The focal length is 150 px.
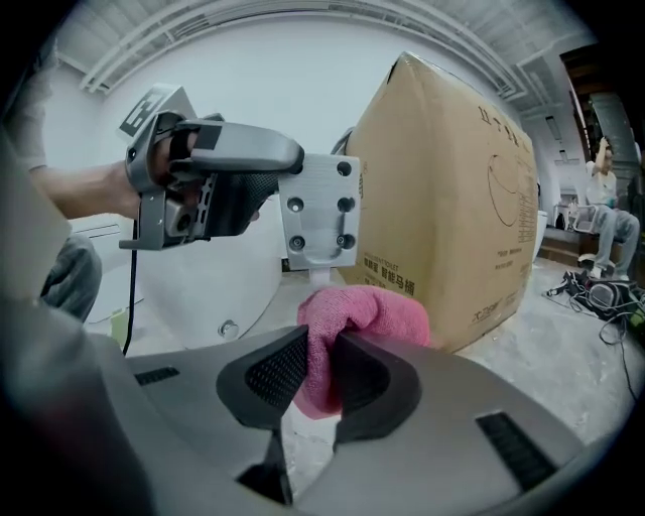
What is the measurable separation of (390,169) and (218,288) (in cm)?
48.8

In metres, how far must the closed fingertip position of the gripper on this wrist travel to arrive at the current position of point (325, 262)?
0.053

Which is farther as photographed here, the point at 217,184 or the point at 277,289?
the point at 277,289

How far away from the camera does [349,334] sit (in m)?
0.094

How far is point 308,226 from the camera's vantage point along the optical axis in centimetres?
12.0

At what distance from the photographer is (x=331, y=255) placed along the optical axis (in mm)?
130

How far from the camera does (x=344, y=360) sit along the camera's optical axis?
0.286ft

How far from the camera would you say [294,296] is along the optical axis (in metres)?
0.674

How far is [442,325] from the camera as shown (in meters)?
0.231

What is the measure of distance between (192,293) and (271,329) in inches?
10.29

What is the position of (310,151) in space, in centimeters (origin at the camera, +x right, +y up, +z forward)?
(-7.7, 65.5, 84.4)

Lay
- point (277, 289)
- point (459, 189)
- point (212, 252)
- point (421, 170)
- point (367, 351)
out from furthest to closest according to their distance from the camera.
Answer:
point (277, 289)
point (212, 252)
point (421, 170)
point (459, 189)
point (367, 351)

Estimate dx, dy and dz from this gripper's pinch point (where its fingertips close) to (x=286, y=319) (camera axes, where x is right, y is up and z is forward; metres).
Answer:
(-0.121, -0.172, 0.397)

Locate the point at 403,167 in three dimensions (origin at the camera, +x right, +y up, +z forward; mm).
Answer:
(149, 163, 239)

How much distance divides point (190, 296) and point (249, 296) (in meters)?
0.189

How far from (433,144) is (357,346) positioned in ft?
0.919

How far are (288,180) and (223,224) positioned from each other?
3.88 inches

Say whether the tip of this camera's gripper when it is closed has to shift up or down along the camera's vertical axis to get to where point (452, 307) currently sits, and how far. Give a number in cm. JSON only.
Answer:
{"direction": "down", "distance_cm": 4.1}

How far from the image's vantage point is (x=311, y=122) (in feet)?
2.619

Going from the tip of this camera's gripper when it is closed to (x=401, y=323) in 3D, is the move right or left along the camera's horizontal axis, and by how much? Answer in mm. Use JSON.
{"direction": "right", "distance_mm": 65}

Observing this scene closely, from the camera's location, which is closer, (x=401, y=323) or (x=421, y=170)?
(x=401, y=323)

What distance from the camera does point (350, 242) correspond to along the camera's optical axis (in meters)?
0.127

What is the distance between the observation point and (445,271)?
21.0cm

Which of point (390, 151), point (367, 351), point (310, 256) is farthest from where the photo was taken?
point (390, 151)

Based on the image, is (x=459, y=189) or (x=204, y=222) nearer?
(x=204, y=222)

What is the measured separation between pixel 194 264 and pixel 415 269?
0.464 meters

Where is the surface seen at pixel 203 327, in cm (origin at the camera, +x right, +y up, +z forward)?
(-30.9, -18.3, 31.1)
